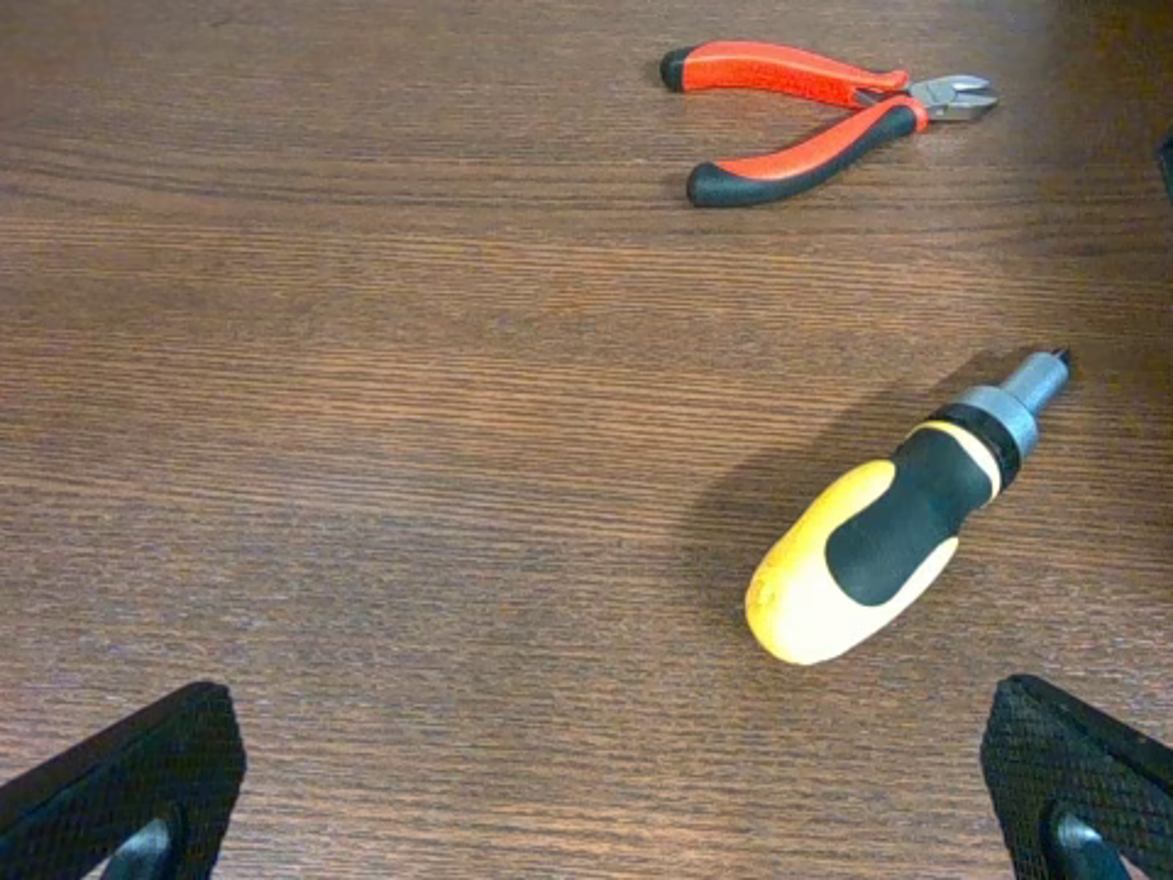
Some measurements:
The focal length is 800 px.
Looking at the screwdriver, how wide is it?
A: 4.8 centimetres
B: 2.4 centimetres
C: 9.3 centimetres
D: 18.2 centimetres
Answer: B
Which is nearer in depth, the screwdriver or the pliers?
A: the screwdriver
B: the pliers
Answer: A
